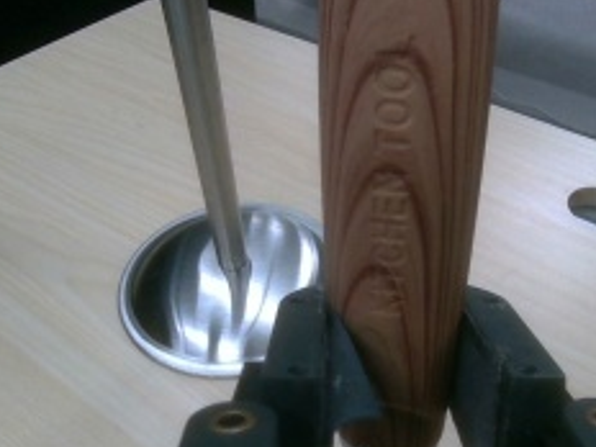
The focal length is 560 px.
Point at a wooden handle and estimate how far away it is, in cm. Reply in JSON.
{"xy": [404, 32], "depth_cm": 7.2}
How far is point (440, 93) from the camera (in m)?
0.075
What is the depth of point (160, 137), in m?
0.457
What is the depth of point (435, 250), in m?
0.084
